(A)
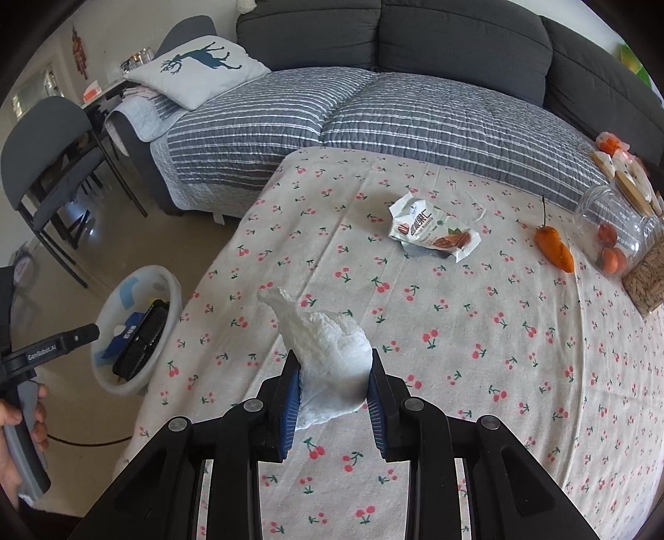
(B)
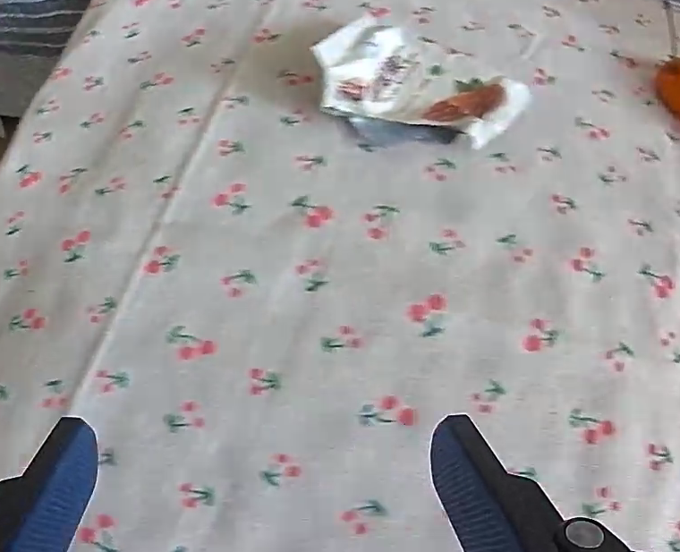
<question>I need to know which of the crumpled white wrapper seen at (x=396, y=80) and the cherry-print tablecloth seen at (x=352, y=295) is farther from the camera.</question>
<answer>Between the crumpled white wrapper seen at (x=396, y=80) and the cherry-print tablecloth seen at (x=352, y=295), the one lying at greater depth is the crumpled white wrapper.</answer>
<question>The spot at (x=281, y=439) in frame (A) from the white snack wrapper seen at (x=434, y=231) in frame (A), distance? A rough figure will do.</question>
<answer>The 3D distance between the spot at (x=281, y=439) in frame (A) and the white snack wrapper seen at (x=434, y=231) in frame (A) comes to 246 mm.</answer>
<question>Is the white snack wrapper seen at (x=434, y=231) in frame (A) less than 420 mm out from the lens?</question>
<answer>yes</answer>
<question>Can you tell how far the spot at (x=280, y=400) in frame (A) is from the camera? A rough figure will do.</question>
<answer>The camera is separated from the spot at (x=280, y=400) in frame (A) by 83 mm.</answer>
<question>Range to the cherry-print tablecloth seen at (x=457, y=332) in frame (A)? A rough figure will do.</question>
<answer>The photo places the cherry-print tablecloth seen at (x=457, y=332) in frame (A) at a depth of 200 mm.</answer>
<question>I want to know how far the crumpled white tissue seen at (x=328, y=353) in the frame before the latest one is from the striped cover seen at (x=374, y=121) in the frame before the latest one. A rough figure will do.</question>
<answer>In the real scene, the crumpled white tissue seen at (x=328, y=353) in the frame before the latest one and the striped cover seen at (x=374, y=121) in the frame before the latest one are separated by 401 mm, point to point.</answer>
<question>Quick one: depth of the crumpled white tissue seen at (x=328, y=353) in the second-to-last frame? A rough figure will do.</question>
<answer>Measured from the camera, the crumpled white tissue seen at (x=328, y=353) in the second-to-last frame is 104 mm away.</answer>
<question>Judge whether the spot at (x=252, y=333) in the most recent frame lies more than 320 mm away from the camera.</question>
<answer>no</answer>
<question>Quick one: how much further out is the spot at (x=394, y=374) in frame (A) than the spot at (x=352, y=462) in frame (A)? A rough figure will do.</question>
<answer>Relative to the camera, the spot at (x=394, y=374) in frame (A) is deeper than the spot at (x=352, y=462) in frame (A) by 33 mm.</answer>
